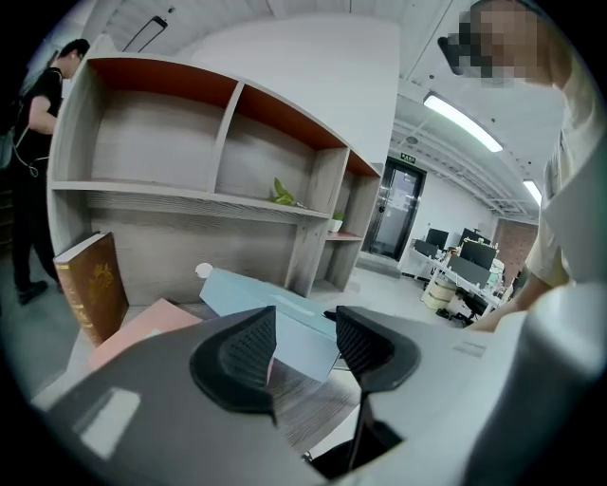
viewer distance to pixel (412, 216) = 3.01 meters.
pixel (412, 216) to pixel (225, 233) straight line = 3.93 meters.
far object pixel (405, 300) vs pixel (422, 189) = Pixel (422, 189).
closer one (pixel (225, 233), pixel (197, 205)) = Pixel (197, 205).
